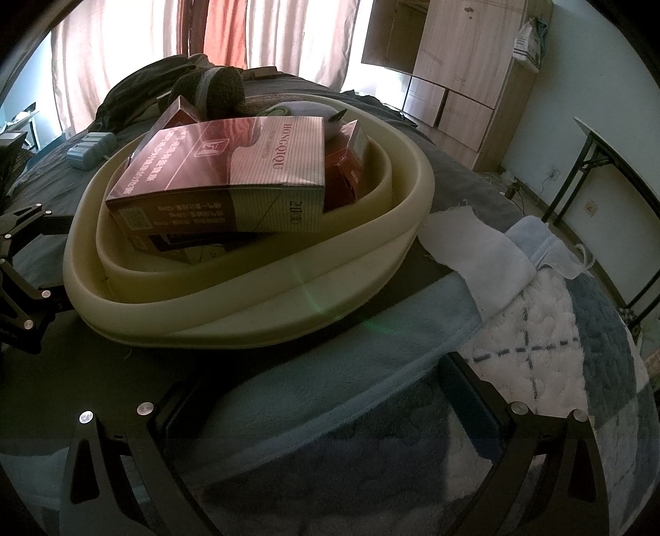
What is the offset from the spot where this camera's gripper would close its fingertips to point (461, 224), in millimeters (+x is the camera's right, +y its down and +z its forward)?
(98, -81, 46)

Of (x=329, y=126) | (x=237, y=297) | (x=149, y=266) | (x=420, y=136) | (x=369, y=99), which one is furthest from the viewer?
(x=369, y=99)

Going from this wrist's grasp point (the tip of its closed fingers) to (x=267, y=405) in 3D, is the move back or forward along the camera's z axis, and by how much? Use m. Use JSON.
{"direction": "back", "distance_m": 0.035}

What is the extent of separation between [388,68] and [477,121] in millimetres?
910

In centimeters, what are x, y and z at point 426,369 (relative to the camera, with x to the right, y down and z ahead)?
(4.5, 4.2, 11.0)

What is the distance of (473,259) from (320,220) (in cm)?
11.9

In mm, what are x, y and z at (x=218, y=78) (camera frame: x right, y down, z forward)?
(-93, -165, 141)

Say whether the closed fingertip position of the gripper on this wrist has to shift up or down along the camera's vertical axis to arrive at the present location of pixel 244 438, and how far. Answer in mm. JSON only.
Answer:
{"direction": "down", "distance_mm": 28}

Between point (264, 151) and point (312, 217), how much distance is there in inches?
1.30

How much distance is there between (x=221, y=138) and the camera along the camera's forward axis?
0.298 feet

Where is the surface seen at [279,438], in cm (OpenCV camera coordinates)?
(-2.1, 6.3, 8.7)

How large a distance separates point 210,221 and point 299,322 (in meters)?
0.05

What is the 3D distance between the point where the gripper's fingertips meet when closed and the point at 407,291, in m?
0.05

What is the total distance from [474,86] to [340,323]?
70.60 inches

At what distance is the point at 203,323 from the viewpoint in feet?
0.27

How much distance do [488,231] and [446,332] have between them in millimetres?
105

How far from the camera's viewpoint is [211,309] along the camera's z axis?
0.08 metres

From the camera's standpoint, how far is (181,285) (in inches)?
3.68

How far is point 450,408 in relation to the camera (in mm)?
100

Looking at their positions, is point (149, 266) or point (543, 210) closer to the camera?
point (149, 266)

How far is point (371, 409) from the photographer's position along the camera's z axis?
0.10 m

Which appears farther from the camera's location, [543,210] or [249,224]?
[543,210]

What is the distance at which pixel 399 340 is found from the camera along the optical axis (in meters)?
0.12

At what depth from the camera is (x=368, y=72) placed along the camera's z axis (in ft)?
5.39

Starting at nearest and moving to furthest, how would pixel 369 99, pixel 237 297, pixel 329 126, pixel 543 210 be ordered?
pixel 237 297 < pixel 329 126 < pixel 543 210 < pixel 369 99

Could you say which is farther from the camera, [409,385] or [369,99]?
[369,99]

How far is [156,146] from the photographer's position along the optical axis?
0.09 meters
